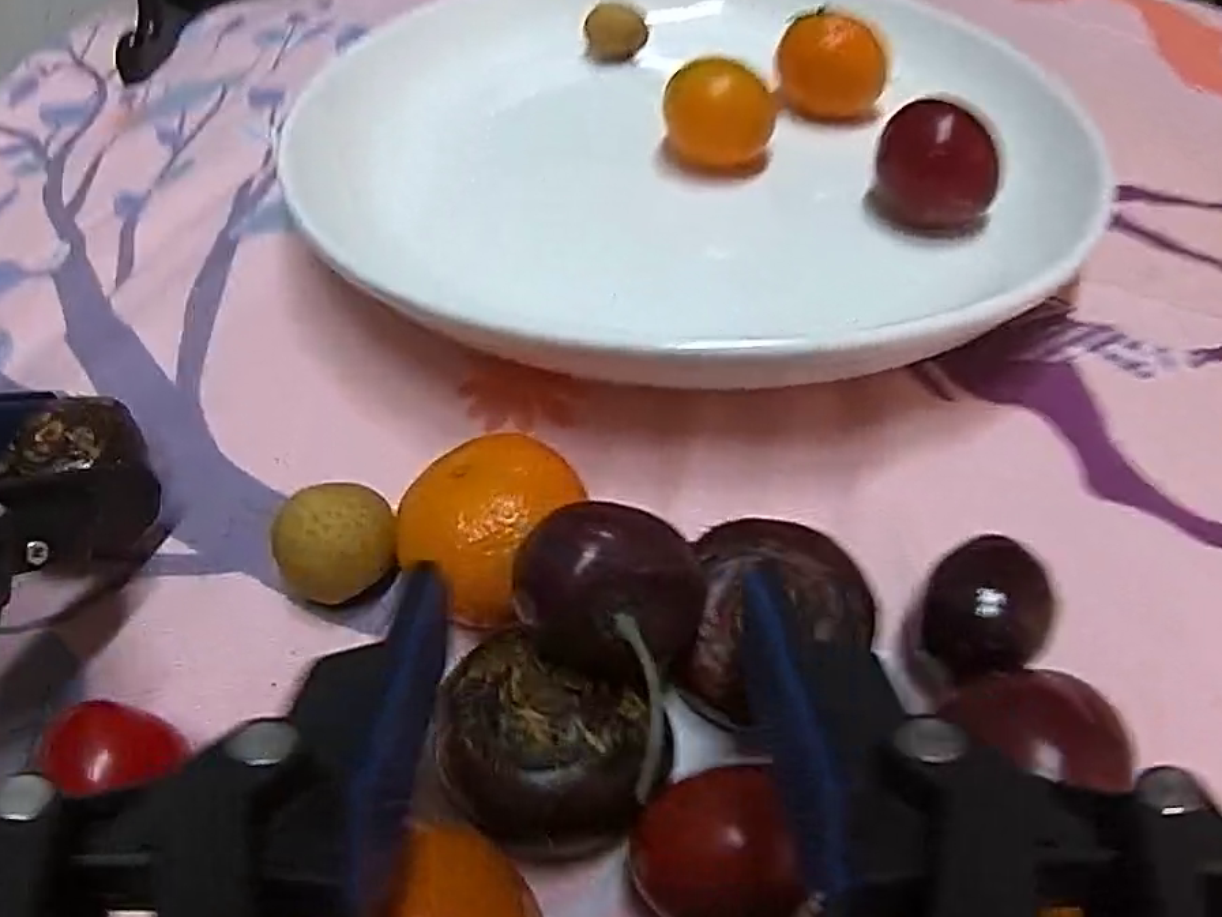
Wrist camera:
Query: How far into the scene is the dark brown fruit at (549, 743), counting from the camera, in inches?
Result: 4.8 inches
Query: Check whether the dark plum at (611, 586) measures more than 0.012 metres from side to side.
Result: yep
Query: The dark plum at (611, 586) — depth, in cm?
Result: 12.2 centimetres
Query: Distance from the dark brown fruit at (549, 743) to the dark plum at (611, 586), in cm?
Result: 2.7 centimetres
